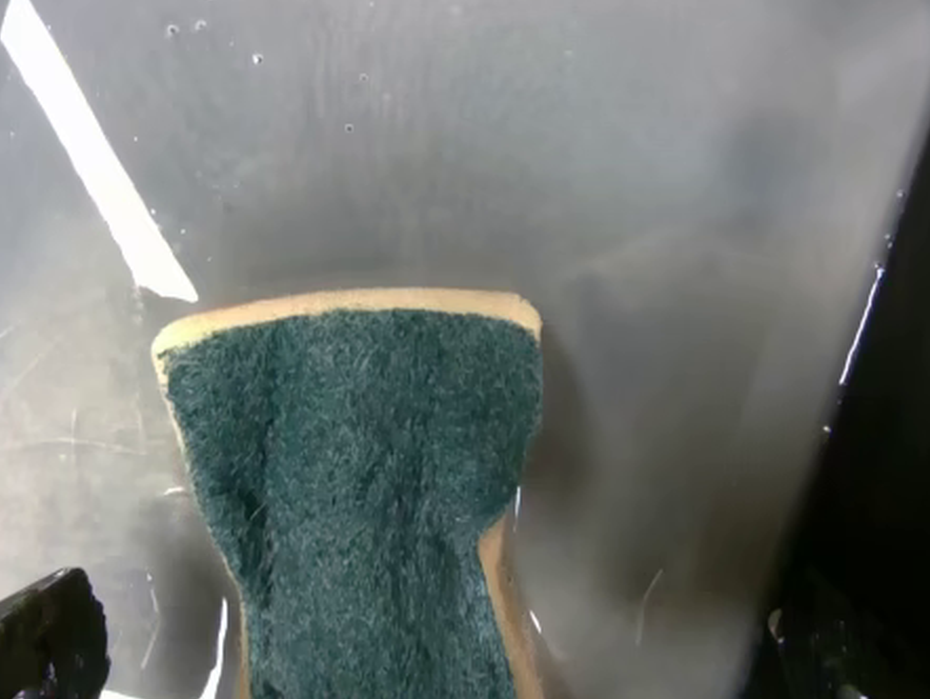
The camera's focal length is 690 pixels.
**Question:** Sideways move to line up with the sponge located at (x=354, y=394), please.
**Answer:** left 0.010 m

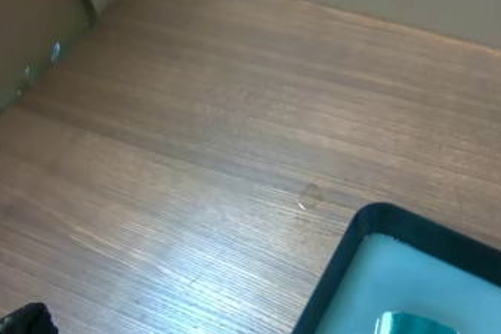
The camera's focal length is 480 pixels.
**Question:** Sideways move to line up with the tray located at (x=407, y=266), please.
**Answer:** right 0.090 m

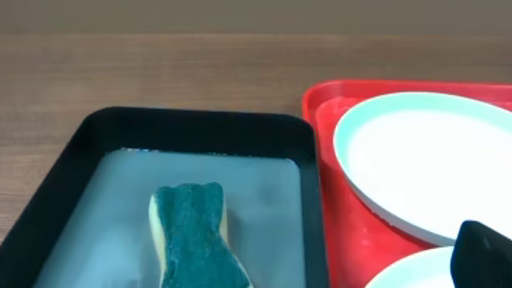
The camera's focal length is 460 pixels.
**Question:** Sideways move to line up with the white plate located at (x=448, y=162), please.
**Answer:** right 0.183 m

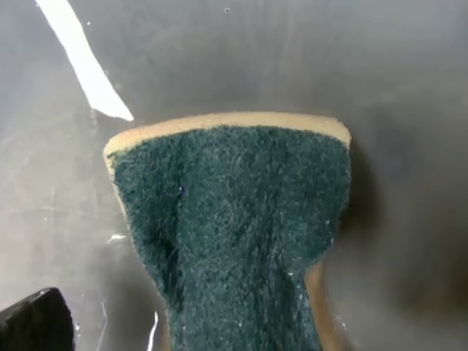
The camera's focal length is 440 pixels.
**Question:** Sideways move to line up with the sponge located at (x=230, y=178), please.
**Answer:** left 0.010 m

